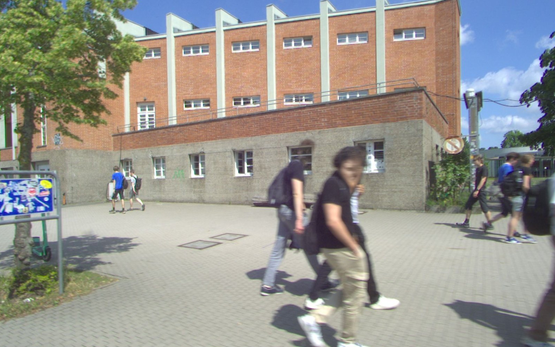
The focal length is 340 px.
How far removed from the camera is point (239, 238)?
804 cm

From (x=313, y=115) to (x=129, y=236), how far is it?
8.74 metres

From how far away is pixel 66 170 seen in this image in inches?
741

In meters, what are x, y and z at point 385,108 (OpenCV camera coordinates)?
(3.92, -2.27, 12.84)

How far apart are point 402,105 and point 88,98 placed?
1034cm

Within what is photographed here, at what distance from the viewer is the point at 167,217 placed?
466 inches

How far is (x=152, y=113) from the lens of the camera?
22.4m

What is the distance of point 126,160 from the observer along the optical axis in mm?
21267

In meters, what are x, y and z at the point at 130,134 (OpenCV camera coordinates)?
(-8.97, -2.26, 20.45)

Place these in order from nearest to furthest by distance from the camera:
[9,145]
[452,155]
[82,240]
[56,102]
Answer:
[56,102]
[82,240]
[452,155]
[9,145]

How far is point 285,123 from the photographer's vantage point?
14973 mm

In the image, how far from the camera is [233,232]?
8.71 m

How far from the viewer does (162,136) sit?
1897cm

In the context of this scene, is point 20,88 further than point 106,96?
No

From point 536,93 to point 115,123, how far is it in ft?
100

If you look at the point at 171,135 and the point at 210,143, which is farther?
the point at 171,135

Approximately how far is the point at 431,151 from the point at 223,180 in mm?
9243

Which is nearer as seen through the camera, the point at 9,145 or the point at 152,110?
the point at 152,110

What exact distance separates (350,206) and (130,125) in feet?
73.4

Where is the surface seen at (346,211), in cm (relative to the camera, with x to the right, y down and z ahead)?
(54, 29, 274)

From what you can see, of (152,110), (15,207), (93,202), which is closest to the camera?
(15,207)

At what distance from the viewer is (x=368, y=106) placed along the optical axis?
13.1 metres

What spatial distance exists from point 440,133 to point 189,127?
40.7ft
